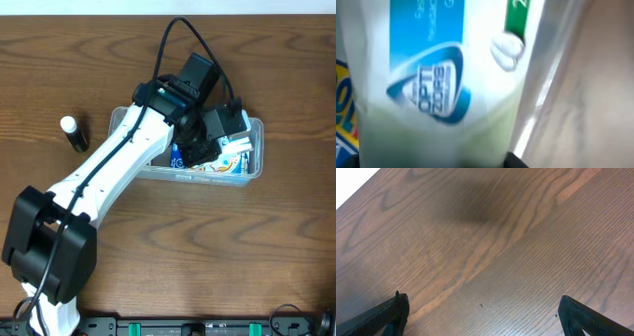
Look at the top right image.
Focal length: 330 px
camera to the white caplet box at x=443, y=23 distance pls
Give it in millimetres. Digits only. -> 63
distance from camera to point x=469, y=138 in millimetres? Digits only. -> 72
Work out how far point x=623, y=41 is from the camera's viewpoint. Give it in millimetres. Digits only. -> 248
